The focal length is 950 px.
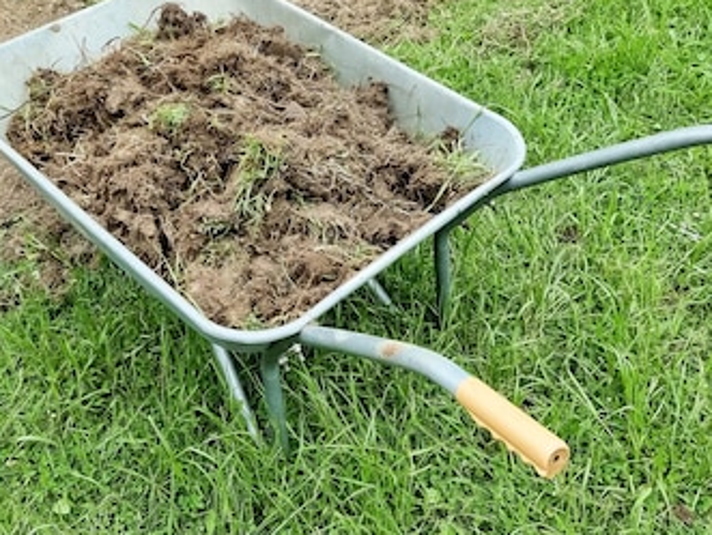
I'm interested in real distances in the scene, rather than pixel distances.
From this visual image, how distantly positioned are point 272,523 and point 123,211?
787 mm

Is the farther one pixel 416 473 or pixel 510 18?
pixel 510 18

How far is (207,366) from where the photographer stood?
2.38 m

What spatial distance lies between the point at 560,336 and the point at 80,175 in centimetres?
129

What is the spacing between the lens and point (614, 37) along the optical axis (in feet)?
10.9

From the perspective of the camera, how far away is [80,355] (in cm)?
240

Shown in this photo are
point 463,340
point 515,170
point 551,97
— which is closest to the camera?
point 515,170

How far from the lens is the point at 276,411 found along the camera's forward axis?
2.04 metres

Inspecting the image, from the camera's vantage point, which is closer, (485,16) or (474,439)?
(474,439)

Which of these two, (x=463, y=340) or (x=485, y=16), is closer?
(x=463, y=340)

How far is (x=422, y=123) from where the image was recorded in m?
2.42

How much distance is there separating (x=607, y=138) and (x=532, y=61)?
0.42m

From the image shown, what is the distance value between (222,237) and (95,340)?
50cm

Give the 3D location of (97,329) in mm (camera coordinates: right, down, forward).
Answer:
(-674, 163, 2442)

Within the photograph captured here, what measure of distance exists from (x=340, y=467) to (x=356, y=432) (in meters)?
0.10

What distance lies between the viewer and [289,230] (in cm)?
220

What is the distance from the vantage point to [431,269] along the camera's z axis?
2602 millimetres

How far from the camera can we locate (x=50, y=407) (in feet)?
7.65

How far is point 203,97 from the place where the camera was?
2.45 m

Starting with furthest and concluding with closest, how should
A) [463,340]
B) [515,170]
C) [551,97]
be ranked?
[551,97], [463,340], [515,170]

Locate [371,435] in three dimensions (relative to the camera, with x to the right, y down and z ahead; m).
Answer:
(0.03, 0.38, 2.24)

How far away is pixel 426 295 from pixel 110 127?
95cm

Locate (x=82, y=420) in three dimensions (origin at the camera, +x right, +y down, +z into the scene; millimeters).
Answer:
(-673, 375, 2316)
